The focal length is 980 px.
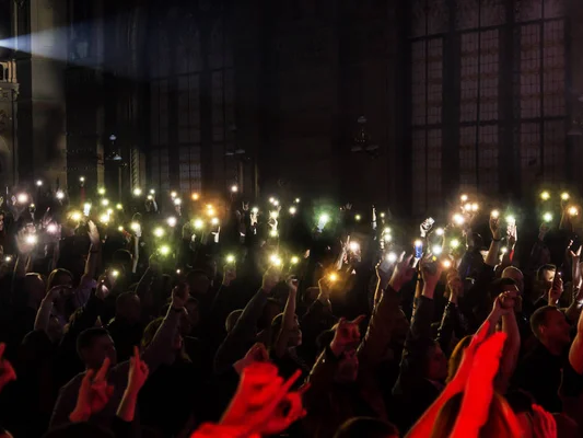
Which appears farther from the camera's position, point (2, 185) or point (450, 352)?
point (2, 185)

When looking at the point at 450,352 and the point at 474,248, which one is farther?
the point at 474,248

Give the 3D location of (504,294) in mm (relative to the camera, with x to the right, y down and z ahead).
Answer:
(1379, 484, 6338)

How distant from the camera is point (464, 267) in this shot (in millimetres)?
11202

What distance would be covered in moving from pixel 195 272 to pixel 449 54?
1602cm

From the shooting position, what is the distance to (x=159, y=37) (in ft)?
106

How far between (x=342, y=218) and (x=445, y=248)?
7903mm

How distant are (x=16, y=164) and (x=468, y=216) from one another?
22112 millimetres

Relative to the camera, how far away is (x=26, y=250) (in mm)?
9513

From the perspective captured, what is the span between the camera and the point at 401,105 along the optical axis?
82.8 feet

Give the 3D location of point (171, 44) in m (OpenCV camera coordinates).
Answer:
(-3.93, -5.70, 31.97)

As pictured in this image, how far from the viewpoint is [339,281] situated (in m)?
10.1

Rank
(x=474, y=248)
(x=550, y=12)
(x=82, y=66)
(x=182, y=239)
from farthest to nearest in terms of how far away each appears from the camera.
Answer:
1. (x=82, y=66)
2. (x=550, y=12)
3. (x=182, y=239)
4. (x=474, y=248)

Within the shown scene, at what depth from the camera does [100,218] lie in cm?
1857

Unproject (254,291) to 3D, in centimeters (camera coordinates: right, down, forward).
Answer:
(-39, 76, 1018)

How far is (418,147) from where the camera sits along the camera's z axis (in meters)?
25.2

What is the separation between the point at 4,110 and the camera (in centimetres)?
3490

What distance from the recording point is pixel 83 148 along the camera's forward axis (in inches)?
1364

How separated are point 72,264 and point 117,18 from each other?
73.2ft

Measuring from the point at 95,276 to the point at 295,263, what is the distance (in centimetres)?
260

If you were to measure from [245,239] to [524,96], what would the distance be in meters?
10.1

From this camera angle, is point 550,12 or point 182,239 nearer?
point 182,239

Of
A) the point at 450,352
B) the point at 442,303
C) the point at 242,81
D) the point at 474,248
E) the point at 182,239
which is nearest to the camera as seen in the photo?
the point at 450,352
